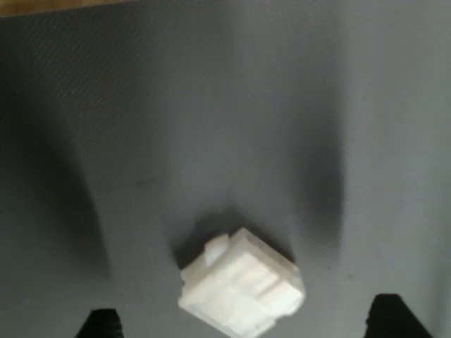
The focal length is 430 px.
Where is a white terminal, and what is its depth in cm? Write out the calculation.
Pixel: (239, 288)
Opposite edges: (198, 257), (281, 317)
Span in the image = sqrt((281 - 198)^2 + (317 - 257)^2) = 102 px
Physical span ≈ 2.8 cm
Distance from the camera = focal length * physical span / span in the image = 430 * 2.8 / 102 = 11.8 cm
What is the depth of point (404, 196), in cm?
11.3
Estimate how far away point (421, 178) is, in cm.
11.1
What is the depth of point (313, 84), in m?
0.096
